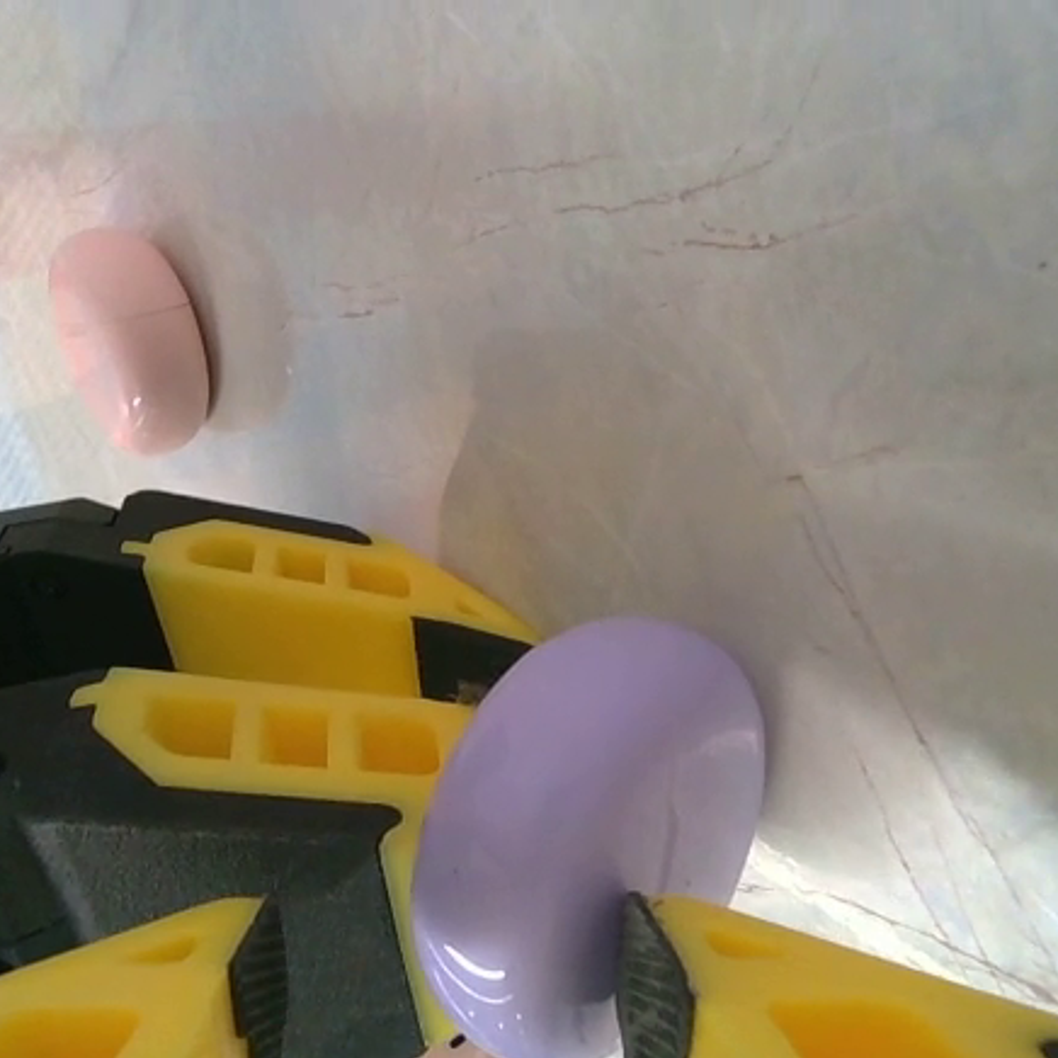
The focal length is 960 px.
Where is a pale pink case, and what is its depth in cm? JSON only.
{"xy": [132, 340], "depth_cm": 19.3}
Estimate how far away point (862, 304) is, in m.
0.086
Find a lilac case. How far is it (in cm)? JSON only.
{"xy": [590, 838], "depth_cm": 9.1}
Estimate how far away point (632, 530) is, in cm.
12.1
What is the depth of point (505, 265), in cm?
12.2
